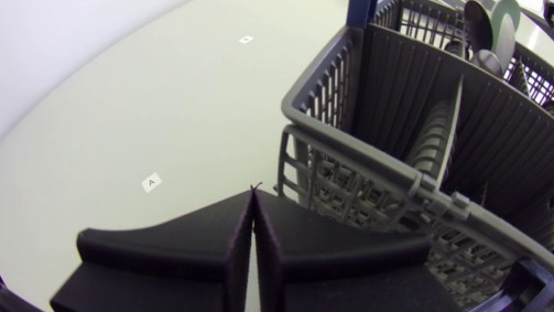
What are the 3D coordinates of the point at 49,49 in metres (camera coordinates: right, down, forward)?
(-0.440, -0.195, 0.297)

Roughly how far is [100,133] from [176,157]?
0.13 metres

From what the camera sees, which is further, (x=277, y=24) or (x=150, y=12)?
(x=150, y=12)

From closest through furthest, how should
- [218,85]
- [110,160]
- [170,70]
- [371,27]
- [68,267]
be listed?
[371,27]
[68,267]
[110,160]
[218,85]
[170,70]

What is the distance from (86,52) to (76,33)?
4.9 cm

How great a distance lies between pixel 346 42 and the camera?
0.363 feet

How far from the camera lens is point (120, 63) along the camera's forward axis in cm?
34.0

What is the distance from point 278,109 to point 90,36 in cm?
43.4

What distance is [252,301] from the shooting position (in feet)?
0.49

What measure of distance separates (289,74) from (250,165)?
0.402 ft

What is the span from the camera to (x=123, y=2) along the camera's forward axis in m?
0.37

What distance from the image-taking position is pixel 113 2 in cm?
35.0

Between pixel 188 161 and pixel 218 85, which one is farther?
pixel 218 85

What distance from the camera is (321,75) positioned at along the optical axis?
0.10 m

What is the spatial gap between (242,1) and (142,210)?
0.41 meters

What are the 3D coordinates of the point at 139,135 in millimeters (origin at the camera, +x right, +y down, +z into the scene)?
(-150, -20, 243)

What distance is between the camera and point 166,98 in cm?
27.1

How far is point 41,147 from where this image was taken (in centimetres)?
25.1

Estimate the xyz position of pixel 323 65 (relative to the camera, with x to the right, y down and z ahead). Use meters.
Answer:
(0.021, -0.039, 0.102)

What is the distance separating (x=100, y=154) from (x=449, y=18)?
355mm

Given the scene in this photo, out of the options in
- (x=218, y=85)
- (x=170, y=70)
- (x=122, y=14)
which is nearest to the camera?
(x=218, y=85)

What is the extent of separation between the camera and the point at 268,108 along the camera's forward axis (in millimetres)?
245
